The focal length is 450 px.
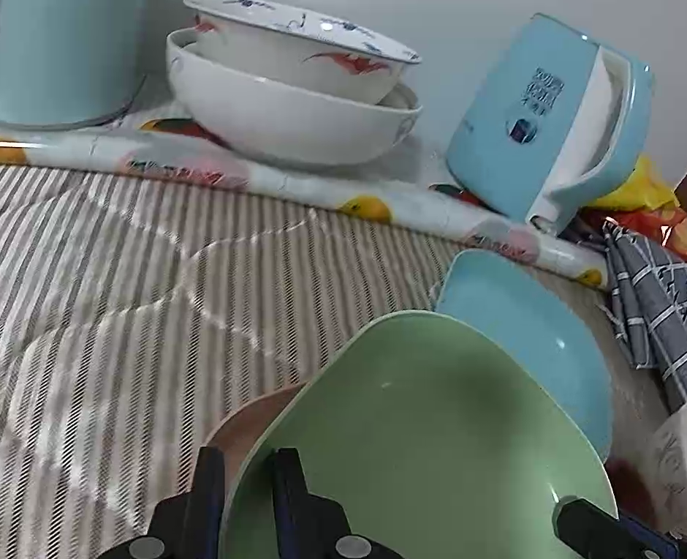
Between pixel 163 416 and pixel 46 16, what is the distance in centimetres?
26.6

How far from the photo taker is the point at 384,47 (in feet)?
1.165

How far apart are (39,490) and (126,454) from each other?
0.126 feet

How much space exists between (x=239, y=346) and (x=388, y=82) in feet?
0.673

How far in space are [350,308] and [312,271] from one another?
31 millimetres

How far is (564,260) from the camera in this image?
37.4 centimetres

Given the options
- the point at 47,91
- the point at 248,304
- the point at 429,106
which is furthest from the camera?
the point at 429,106

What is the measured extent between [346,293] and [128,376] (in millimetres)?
131

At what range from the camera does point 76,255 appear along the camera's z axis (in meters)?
0.204

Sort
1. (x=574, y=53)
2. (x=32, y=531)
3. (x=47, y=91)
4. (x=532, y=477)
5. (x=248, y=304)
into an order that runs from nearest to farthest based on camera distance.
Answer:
(x=32, y=531) < (x=532, y=477) < (x=248, y=304) < (x=47, y=91) < (x=574, y=53)

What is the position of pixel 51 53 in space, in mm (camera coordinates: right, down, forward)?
(-183, -164, 231)

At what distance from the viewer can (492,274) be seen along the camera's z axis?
0.992 feet

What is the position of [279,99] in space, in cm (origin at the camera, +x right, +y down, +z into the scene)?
(-3.2, -10.4, 24.4)

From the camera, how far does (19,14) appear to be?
201 millimetres

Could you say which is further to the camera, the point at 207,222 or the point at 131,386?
the point at 207,222

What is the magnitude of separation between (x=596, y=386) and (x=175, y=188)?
0.309m

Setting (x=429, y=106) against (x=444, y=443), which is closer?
(x=444, y=443)

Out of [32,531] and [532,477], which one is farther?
[532,477]

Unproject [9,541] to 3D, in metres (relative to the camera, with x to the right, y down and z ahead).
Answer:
(-0.115, 0.091, 0.106)

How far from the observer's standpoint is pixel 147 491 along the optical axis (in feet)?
0.470

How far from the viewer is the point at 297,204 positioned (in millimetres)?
301

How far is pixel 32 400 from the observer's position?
146mm

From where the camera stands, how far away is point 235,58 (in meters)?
0.257
